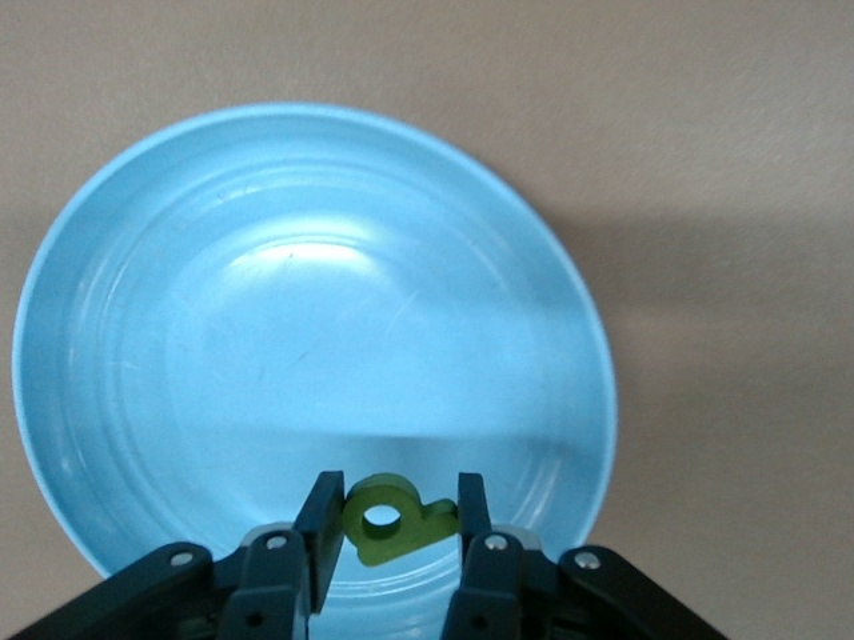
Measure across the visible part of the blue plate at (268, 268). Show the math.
True span ≈ 18.8 cm
Opposite edges: (14, 346), (602, 325)
Apparent span = sqrt((602 - 14)^2 + (346 - 325)^2) = 588 px
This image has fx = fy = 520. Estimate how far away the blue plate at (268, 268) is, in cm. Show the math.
Depth = focal length * true span / apparent span = 520 * 18.8 / 588 = 16.6 cm
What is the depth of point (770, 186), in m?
0.166
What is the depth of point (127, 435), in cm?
19.5
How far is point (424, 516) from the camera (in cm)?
15.8
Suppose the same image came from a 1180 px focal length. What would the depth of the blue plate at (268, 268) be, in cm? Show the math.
Depth = focal length * true span / apparent span = 1180 * 18.8 / 588 = 37.7 cm
